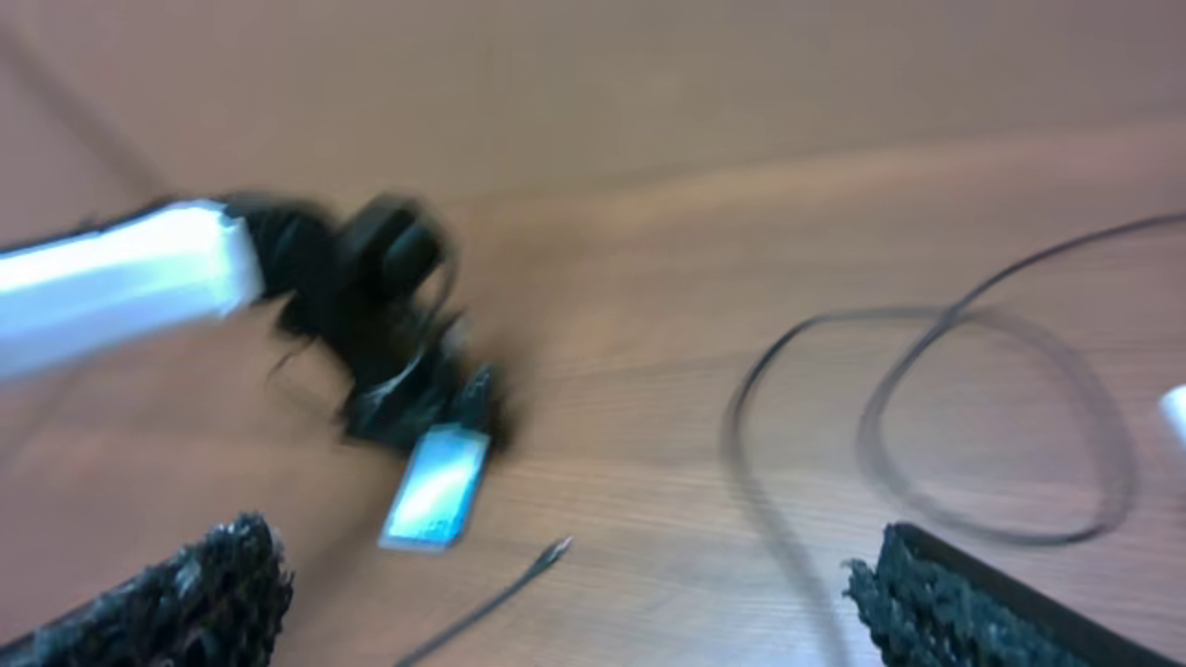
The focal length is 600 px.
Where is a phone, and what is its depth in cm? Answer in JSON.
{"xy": [441, 475], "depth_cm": 54.4}
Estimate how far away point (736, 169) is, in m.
0.689
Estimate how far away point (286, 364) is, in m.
0.741
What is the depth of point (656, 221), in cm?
67.7
